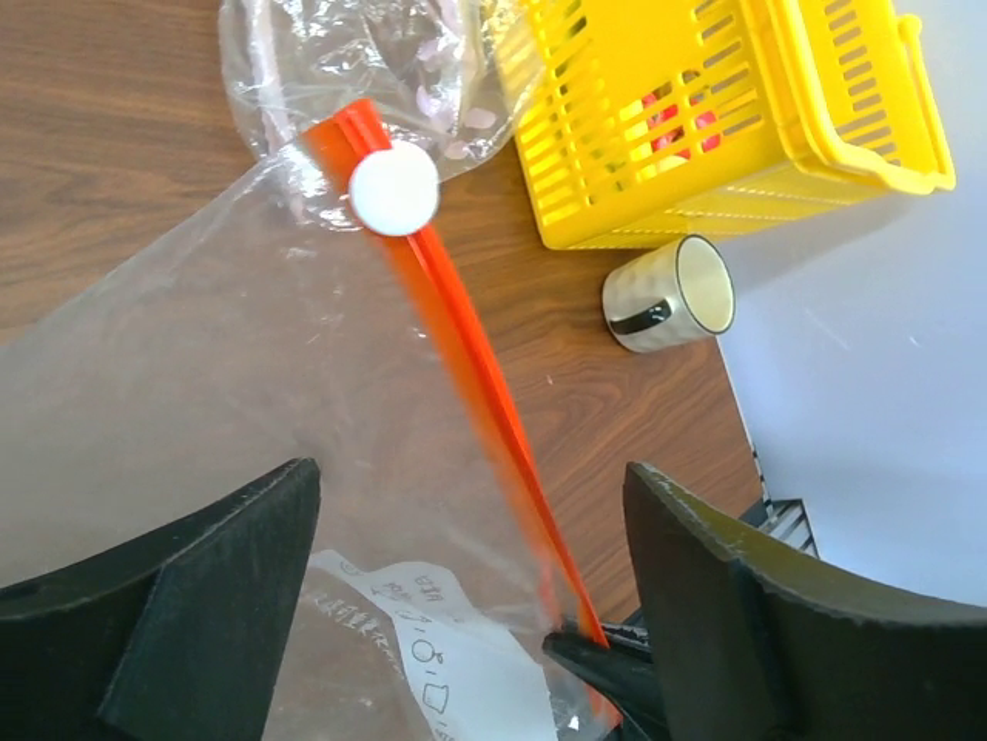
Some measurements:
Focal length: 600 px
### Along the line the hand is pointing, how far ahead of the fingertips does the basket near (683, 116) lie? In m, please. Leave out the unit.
0.290

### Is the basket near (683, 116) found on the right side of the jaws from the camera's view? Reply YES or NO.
YES

